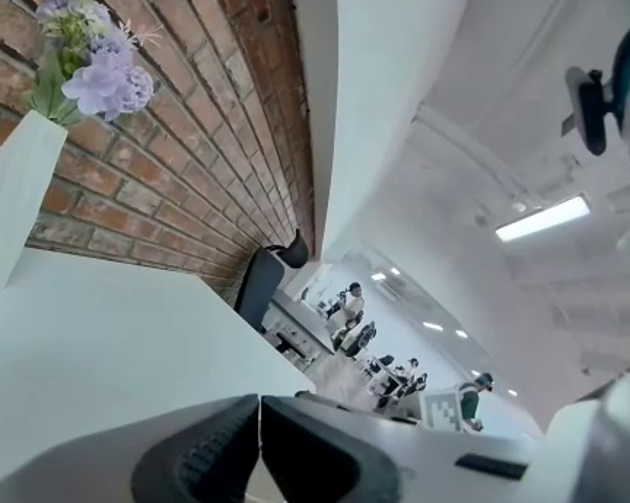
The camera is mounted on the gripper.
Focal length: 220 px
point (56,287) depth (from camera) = 187 mm
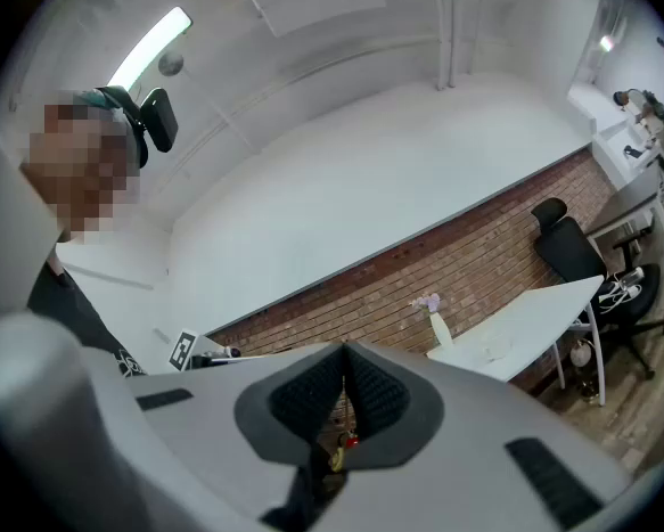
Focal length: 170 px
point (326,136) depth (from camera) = 1413 mm
